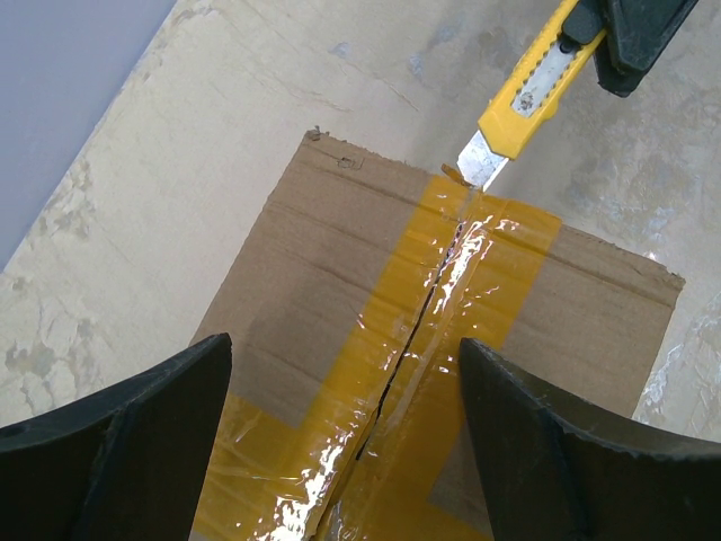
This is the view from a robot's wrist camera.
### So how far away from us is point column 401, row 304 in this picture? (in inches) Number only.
6.2

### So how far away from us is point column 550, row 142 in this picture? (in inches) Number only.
13.7

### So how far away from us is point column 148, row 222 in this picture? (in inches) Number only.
15.1

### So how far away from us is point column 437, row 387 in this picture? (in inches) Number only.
6.0

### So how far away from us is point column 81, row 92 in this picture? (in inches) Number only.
15.3

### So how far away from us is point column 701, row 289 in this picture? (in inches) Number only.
12.3

